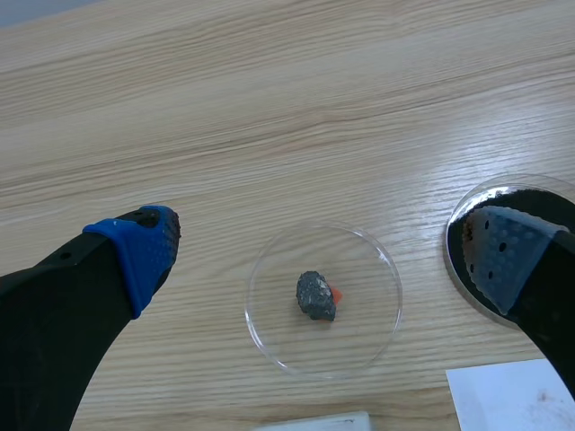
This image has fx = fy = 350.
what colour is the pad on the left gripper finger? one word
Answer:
blue
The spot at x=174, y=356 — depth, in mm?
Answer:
212
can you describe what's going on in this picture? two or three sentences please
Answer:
a gripper with two fingers, each with a textured pad, is held over a light wooden table. between the fingers is a clear round dish with a dark, rough stone-like lump and a bit of something reddish in it. another round dish with dark contents is on the right, and there's a white piece that looks like paper near the bottom right.
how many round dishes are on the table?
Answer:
there are two round dishes.
